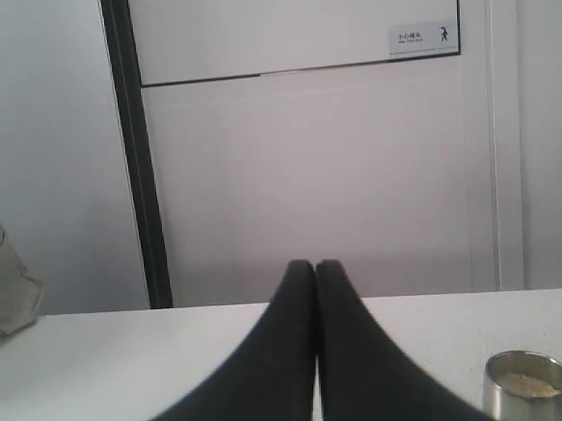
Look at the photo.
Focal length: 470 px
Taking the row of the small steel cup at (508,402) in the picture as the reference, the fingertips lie above it.
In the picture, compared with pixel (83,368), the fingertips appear higher.
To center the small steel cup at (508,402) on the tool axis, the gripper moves 15.4 cm to the right and 22.7 cm down.
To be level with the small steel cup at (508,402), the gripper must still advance 18.3 cm.
